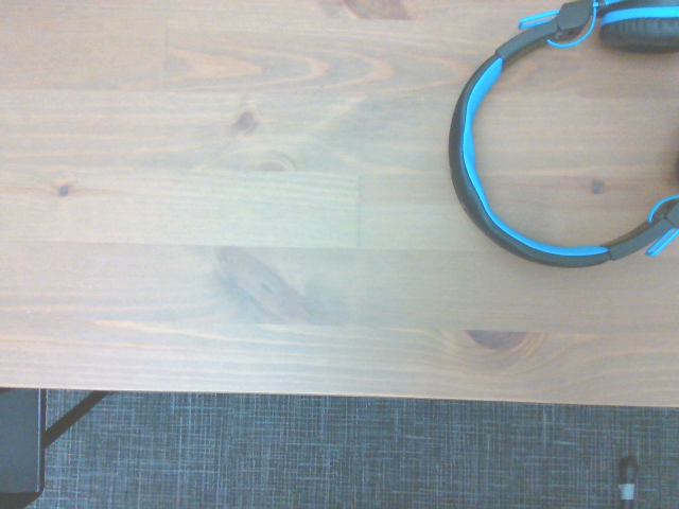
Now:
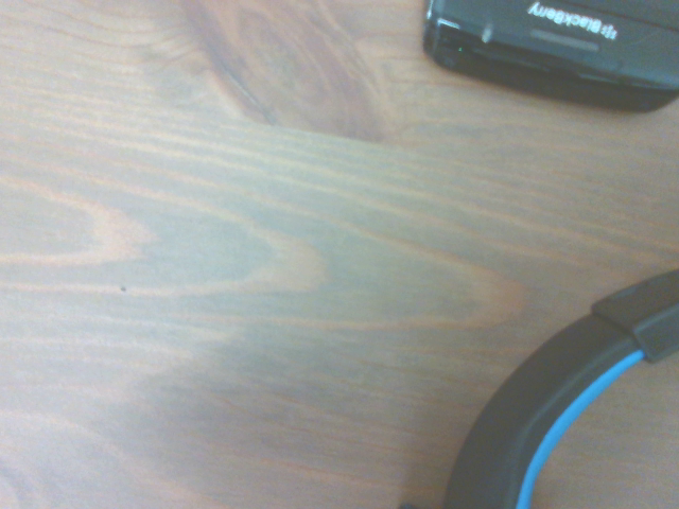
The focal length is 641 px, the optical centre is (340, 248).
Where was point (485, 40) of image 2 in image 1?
out of view
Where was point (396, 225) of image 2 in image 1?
[419, 49]
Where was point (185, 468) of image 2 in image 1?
[352, 149]
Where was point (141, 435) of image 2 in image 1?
[335, 138]
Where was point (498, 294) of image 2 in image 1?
[461, 69]
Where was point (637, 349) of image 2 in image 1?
[499, 57]
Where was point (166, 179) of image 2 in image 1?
[332, 44]
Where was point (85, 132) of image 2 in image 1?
[302, 32]
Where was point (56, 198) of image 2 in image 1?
[294, 57]
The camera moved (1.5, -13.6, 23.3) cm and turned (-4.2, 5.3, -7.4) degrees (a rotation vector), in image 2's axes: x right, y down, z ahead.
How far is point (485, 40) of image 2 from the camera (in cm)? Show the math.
Match in image 1: out of view, so can't triangulate
Depth by eye ≈ 13.5 cm
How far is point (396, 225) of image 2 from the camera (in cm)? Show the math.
Match in image 1: (419, 49)
Lens distortion: small
Corrected for the turn = (419, 49) rotated by (4.2, -5.3, 7.4) degrees = (389, 7)
Disparity in y = 7 - 225 = -218 px
Pixels from centre = 7 - 248 = -241 px
Depth = (focal length × move down - pixels from centre × move ahead) / disparity = (641 × (-13.6) - (-241) × 23.3) / (-218) = (-8717.6 - (-5615.3)) / (-218) = -3102.3 / (-218) = 14.2 cm
